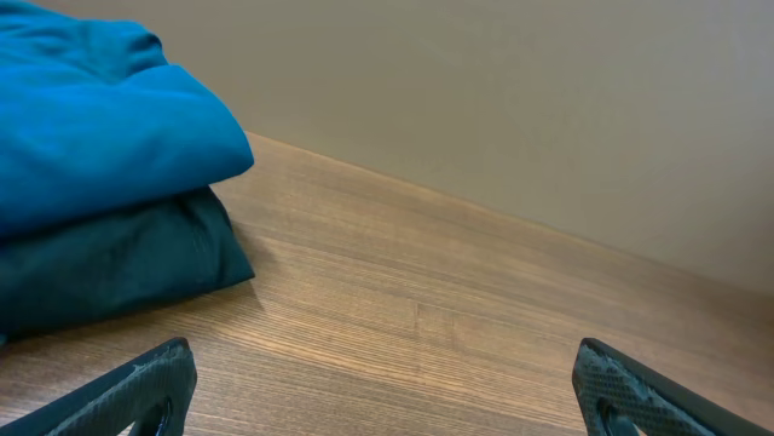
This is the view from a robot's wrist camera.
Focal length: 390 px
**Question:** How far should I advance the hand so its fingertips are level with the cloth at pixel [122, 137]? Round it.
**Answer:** Close to 18 centimetres.

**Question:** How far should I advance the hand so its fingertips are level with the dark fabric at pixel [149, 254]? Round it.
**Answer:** Close to 14 centimetres.

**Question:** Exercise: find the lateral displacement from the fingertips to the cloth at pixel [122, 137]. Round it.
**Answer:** Close to 17 centimetres to the left.

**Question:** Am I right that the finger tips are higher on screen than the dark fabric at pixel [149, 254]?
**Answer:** No.

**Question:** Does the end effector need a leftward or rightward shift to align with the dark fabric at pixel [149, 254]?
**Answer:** Left, I think.

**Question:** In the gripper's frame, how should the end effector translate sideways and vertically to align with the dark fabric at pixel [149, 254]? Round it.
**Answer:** You'd move 15 centimetres to the left and 6 centimetres down.

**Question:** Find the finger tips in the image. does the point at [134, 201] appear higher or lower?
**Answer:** The point at [134, 201] is higher in the image.

